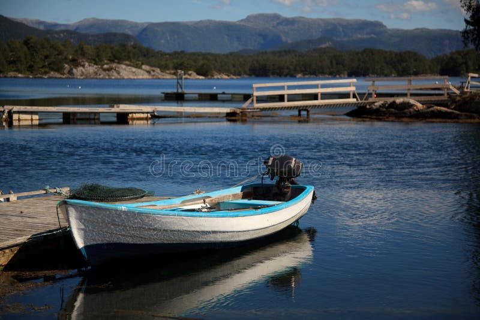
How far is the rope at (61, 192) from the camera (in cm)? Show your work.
Edge pixels: (51, 191), (69, 191)
Physical size ≈ 38.5 cm
Size in pixels = 69 − 51 = 18 px
Focal length ≈ 590 px
Distance from the camera = focal length × physical size / size in pixels = 590 × 38.5 / 18 = 1261.9 cm
